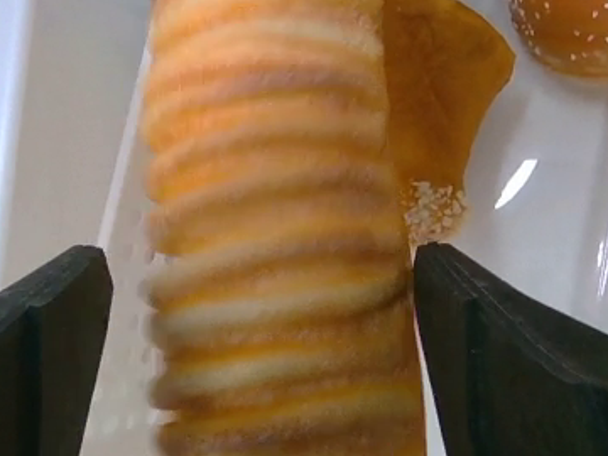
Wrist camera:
### Which one is more in the foreground, the bun at (607,4) or the blurred ridged orange pastry at (277,190)? Reply in plain English.
Between the bun at (607,4) and the blurred ridged orange pastry at (277,190), the one more in the foreground is the blurred ridged orange pastry.

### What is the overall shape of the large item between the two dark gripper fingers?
long with ridged sides

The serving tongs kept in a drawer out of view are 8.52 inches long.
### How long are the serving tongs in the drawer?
8.52 inches

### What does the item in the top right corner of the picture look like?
a shiny brown seeded bun

### Say how far the blurred ridged orange pastry at (277,190) is from the spot at pixel (556,306). Give it in centimetres. Reply in plain English.
The blurred ridged orange pastry at (277,190) and the spot at pixel (556,306) sit about 20 centimetres from each other.

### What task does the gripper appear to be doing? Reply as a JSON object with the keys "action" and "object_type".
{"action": "grasping or moving", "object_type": "baked food item"}

### What's the z-distance of the white tray at (556,173) from the camera (centimetres)? Reply in plain English.
Looking through the camera, the white tray at (556,173) is about 28 centimetres away.

